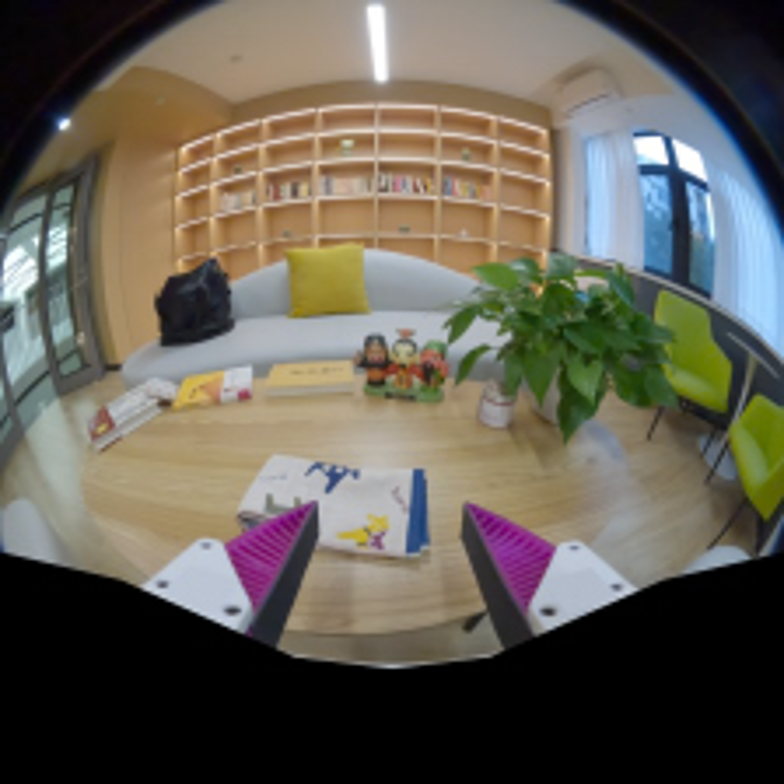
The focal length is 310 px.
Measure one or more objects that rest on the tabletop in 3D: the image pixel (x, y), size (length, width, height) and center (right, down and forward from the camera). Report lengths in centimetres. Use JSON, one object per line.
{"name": "stack of magazines", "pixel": [376, 512], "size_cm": [24.1, 13.9, 3.6], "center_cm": [-7.1, 14.5, 38.2]}

